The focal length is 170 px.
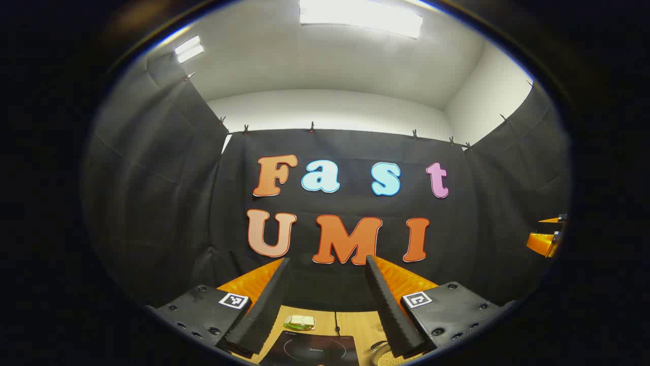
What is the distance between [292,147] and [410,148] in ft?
2.283

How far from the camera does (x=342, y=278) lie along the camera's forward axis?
26.57 inches

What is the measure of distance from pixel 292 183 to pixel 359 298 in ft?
2.592

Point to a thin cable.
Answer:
(337, 327)

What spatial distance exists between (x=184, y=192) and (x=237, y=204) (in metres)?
0.339

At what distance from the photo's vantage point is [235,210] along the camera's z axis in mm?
819

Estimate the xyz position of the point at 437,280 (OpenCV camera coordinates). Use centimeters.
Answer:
(63.7, 61.8, 58.7)

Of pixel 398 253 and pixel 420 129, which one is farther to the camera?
pixel 420 129

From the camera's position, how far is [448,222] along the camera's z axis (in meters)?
0.684

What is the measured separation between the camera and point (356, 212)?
76.7 centimetres

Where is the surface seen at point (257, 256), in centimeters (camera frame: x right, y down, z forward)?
(-37.1, 45.8, 76.6)

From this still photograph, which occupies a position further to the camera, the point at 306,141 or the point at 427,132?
the point at 427,132

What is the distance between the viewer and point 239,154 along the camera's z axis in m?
0.892

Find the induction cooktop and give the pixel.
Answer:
[312, 349]

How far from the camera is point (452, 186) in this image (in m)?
0.728

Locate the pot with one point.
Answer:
(382, 352)

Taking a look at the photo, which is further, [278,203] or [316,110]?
[316,110]

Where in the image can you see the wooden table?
(363,328)

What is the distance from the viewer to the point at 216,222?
31.28 inches

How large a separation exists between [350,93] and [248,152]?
161.9cm

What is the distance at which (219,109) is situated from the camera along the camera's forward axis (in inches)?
72.17
